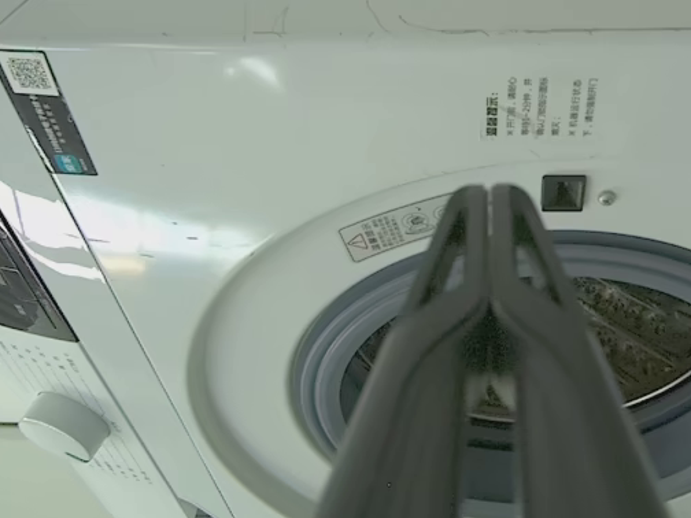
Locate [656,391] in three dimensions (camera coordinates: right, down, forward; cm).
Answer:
(27.8, 12.2, 59.3)

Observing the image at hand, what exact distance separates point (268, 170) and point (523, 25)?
0.13 m

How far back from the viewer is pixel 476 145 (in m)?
0.29

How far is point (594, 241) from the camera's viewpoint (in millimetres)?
347

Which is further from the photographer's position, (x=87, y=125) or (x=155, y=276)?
(x=155, y=276)

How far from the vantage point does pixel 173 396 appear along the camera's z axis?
0.47 metres

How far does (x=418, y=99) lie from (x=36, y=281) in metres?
0.25

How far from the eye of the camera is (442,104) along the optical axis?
0.28 m

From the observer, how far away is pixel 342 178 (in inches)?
12.37

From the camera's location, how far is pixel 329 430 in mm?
501

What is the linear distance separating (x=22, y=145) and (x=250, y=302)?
14.3cm

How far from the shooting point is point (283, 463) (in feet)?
1.82

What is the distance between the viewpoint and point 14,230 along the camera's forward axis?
38.0cm

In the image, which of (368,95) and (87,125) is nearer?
(368,95)

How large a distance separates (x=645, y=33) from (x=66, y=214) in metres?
0.28

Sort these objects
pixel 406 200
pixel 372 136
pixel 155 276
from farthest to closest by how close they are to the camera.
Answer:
pixel 155 276
pixel 406 200
pixel 372 136

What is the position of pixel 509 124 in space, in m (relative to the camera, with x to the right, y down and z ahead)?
(0.068, -0.057, 0.278)

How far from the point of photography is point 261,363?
0.46 meters

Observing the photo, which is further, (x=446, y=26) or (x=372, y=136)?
(x=372, y=136)

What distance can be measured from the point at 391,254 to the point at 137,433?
24.5 cm

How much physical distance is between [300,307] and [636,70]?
0.24 metres

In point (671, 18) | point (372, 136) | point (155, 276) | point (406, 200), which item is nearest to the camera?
point (671, 18)

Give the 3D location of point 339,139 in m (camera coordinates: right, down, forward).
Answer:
(-0.003, -0.053, 0.298)
